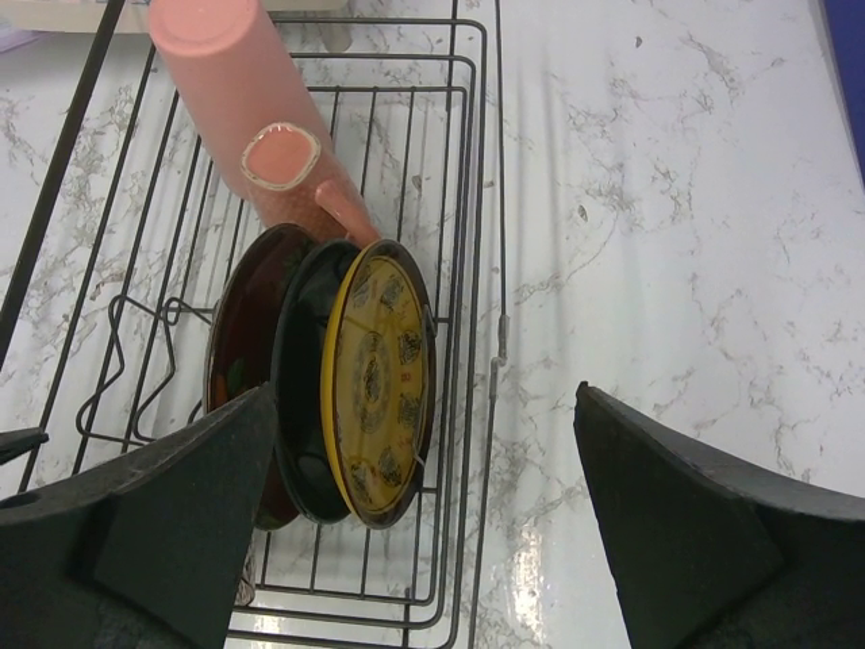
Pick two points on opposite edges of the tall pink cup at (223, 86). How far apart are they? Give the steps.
Physical size ≈ 6.7 cm
Endpoints: (186, 106), (287, 54)
Size in the image = √((287 - 186)² + (106 - 54)²) = 114 px
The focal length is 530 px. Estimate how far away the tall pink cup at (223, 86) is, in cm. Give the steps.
Depth = focal length × physical size / size in the image = 530 × 6.7 / 114 = 31.1 cm
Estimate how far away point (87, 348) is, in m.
0.39
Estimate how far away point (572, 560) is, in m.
0.32
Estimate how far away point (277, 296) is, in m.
0.24
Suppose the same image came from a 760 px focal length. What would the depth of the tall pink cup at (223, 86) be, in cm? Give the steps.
Depth = focal length × physical size / size in the image = 760 × 6.7 / 114 = 44.7 cm
